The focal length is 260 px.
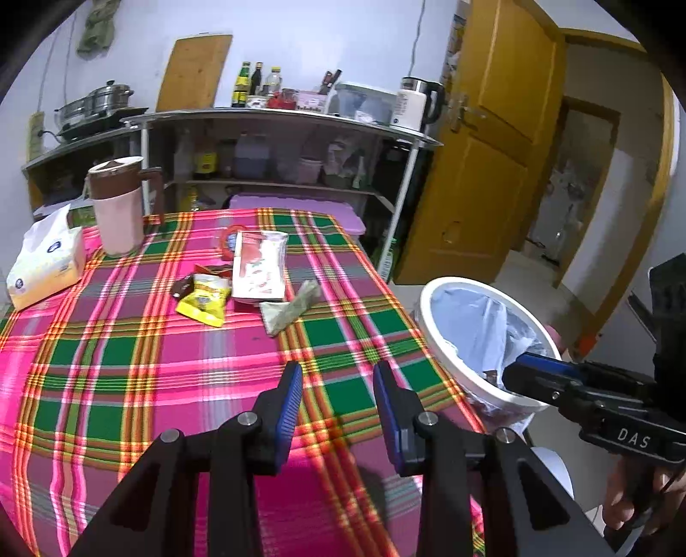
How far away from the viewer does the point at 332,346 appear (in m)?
0.247

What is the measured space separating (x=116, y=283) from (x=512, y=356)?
597 mm

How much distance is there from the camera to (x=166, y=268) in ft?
0.935

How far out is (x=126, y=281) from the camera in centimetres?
24.9

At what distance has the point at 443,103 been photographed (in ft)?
2.275

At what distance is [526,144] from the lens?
0.952m

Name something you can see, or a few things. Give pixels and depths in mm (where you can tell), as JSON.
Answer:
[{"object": "yellow wrapper", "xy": [203, 300], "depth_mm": 236}, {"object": "yellow door", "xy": [484, 154], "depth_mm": 957}, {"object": "brown lid", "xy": [116, 181]}, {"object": "plaid cloth", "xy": [171, 356], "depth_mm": 195}, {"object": "red-and-white carton", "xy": [259, 268], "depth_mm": 249}, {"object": "tissue pack", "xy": [45, 262]}]

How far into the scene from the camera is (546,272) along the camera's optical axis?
2208mm

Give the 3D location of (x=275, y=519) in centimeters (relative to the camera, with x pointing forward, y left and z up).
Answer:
(11.7, 4.0, -13.7)

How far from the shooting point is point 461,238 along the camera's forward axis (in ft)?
4.094

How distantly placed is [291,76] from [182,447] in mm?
1388

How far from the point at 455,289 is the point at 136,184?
0.501 meters

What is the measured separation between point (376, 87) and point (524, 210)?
3.709 ft

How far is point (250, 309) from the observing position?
263 mm

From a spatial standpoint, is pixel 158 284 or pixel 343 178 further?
pixel 343 178

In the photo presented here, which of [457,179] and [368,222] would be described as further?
[368,222]

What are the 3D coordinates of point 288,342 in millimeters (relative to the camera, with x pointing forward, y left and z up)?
(240, 48, -40)

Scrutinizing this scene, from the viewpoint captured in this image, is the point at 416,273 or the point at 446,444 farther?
the point at 416,273
